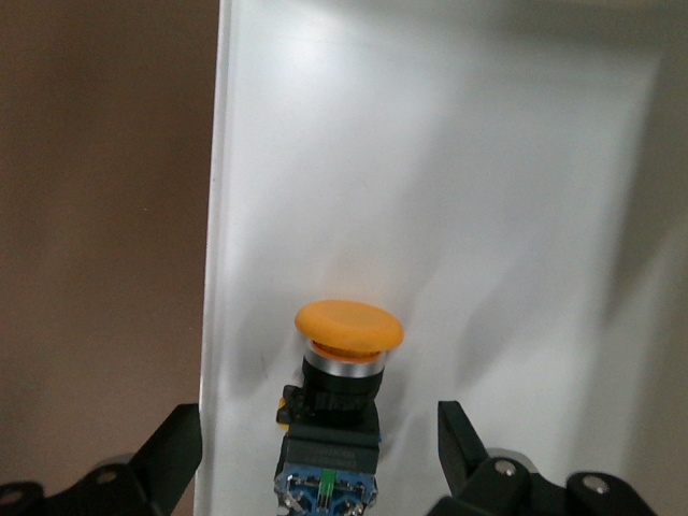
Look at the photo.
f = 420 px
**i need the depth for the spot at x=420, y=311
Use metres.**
0.167

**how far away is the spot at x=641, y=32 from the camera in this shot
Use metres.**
0.152

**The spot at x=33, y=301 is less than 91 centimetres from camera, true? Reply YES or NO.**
YES

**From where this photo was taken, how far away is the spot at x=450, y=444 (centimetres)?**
12.9

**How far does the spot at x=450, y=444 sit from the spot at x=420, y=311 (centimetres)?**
5.3

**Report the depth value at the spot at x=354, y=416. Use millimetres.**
145

